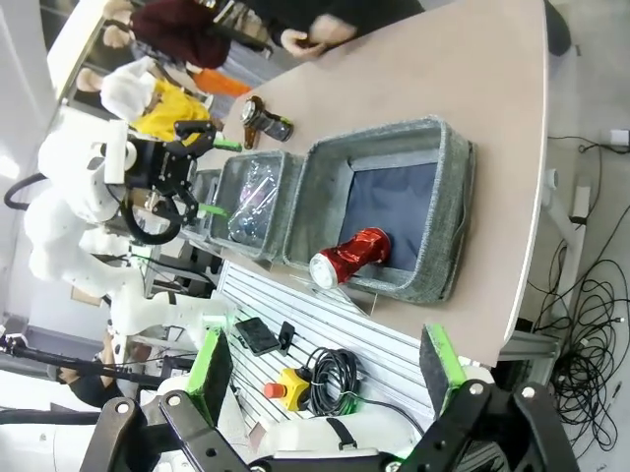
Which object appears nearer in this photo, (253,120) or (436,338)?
(436,338)

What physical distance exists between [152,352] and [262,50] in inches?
95.96

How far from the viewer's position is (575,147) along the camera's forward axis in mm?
1237

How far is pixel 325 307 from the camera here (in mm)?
832

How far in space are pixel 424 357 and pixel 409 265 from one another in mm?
371

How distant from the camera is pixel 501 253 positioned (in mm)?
386

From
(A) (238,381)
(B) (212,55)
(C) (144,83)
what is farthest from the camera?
(C) (144,83)

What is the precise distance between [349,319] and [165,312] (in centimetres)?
63.6

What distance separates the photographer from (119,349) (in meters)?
2.36

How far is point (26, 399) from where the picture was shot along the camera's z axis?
293.6 cm

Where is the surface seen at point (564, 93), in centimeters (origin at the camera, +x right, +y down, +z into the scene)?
(118.6, -72.1, 130.3)

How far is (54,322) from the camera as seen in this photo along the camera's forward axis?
4.69m

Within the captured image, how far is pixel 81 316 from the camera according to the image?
4987 millimetres

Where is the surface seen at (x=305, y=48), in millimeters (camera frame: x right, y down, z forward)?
(-28, -520, 848)

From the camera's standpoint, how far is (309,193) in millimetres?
625

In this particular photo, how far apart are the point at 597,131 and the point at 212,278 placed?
2.69 metres

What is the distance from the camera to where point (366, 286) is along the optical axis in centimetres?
43.5

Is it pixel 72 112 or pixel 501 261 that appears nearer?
pixel 501 261

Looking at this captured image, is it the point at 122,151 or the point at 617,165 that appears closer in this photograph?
the point at 122,151

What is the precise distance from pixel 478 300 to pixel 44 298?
246.82 inches

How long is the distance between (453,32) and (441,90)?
128 mm

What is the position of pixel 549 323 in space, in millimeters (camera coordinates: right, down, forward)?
(910, 305, 1161)

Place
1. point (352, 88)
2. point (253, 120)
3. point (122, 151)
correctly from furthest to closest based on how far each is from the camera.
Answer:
1. point (253, 120)
2. point (352, 88)
3. point (122, 151)
